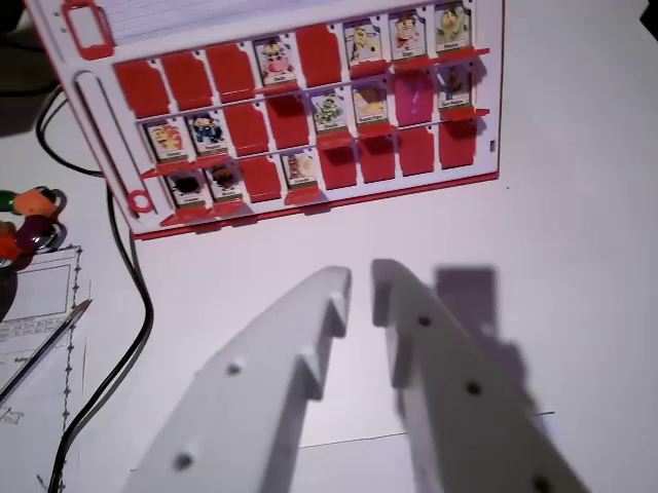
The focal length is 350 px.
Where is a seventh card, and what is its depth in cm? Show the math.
Pixel: (415, 99)
Endpoints: (395, 100), (432, 94)
Apparent span = sqrt((432 - 395)^2 + (100 - 94)^2) = 37 px
Physical span ≈ 2.7 cm
Distance from the camera = focal length * physical span / apparent span = 350 * 2.7 / 37 = 25.5 cm
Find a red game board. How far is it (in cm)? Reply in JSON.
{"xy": [308, 104], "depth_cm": 26.1}
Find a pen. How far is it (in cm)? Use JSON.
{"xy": [45, 345], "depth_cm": 28.5}
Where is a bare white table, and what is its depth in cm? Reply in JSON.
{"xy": [576, 236], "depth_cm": 27.7}
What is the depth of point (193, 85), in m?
0.251
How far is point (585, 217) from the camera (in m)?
0.281
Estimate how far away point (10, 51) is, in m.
0.398
